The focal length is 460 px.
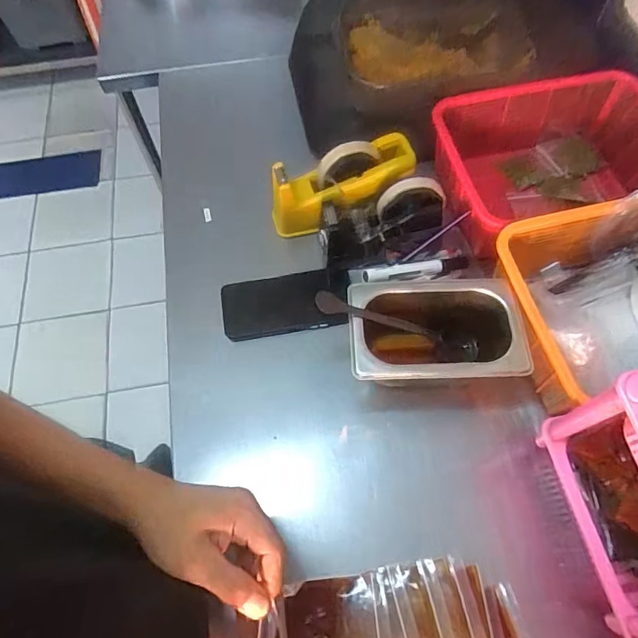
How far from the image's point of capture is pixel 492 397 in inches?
22.16

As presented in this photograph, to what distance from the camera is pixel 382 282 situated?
50.9cm

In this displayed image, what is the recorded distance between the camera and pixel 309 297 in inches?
28.27

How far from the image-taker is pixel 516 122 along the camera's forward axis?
0.673m

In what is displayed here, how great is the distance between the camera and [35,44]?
6.686ft

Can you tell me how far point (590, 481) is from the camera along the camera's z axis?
479mm

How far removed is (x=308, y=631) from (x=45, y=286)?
5.247 feet

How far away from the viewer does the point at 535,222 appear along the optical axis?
52.7 cm

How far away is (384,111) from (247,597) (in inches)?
28.24

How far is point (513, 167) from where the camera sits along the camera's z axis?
0.718 m

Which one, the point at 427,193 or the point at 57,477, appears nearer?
the point at 57,477

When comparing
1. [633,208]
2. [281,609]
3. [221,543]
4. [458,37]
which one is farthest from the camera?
[458,37]

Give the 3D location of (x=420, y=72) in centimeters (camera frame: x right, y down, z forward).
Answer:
(15.9, -38.7, 72.6)

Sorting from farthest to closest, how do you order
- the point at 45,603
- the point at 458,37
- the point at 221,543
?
1. the point at 458,37
2. the point at 45,603
3. the point at 221,543

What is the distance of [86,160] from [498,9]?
5.723ft

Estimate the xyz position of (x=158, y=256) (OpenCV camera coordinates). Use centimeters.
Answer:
(-56.1, -22.0, 162.2)

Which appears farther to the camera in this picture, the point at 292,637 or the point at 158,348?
the point at 158,348

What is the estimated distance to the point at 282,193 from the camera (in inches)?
23.15

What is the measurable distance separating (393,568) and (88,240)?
1.637m

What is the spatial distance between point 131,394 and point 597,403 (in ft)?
4.434

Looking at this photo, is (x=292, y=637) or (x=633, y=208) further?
(x=633, y=208)

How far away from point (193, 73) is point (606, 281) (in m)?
0.754

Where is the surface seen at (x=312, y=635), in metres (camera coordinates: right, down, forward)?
(-0.006, 0.290, 0.424)
